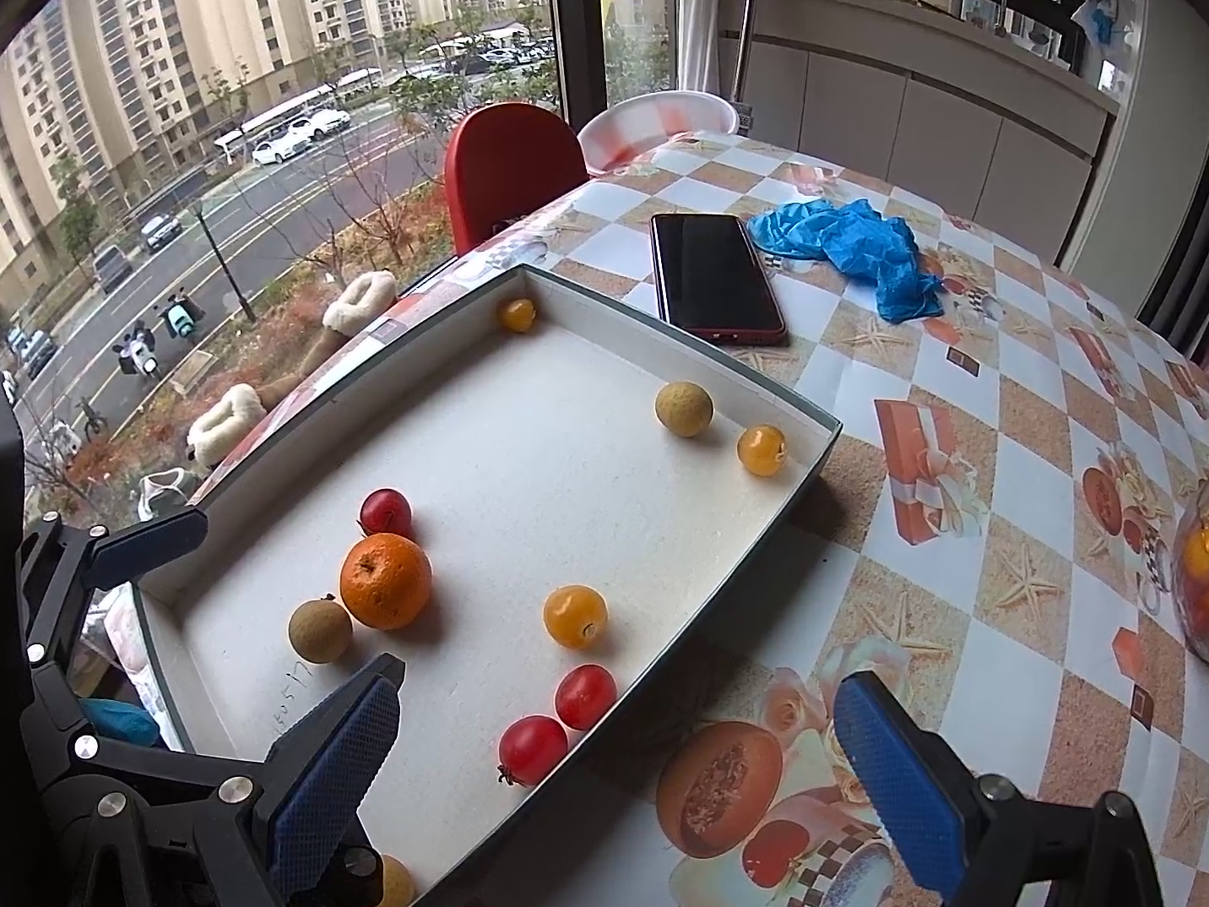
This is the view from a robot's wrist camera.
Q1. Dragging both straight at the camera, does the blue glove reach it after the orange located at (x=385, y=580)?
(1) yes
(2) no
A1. (1) yes

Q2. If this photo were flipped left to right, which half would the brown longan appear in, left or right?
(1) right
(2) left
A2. (1) right

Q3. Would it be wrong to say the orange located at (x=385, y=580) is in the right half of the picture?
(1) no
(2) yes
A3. (2) yes

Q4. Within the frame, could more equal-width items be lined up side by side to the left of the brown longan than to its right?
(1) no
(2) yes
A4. (1) no

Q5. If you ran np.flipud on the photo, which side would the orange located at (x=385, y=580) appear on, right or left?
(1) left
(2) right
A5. (1) left

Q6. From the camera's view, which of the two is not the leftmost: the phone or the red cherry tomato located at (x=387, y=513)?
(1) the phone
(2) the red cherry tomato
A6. (1) the phone

